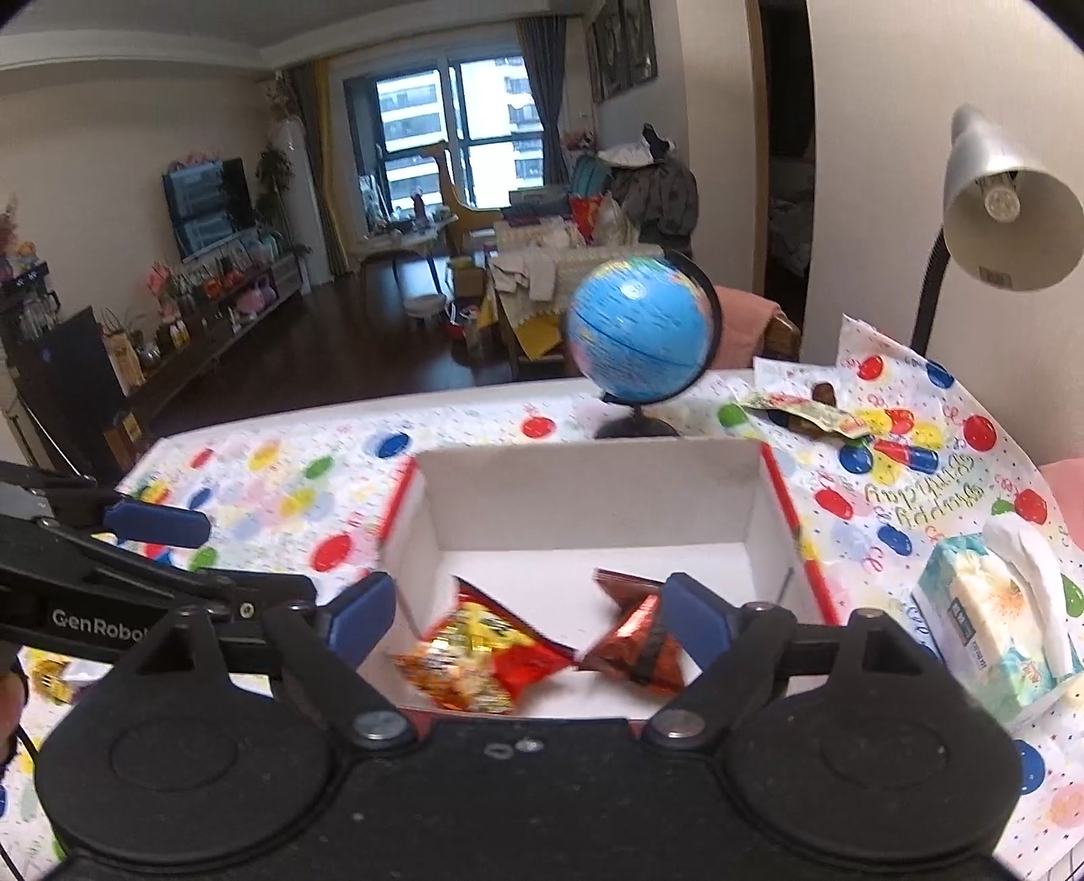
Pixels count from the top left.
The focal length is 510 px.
- If the red-yellow packet at pixel (475,662) were pushed straight away from the green packet at pixel (826,417), which way would it move from the camera's view, right or left?
- Left.
- After rotating the picture a whole turn, is the copper foil packet at pixel (637,652) on the left or right of the green packet at pixel (826,417)?
- Left.
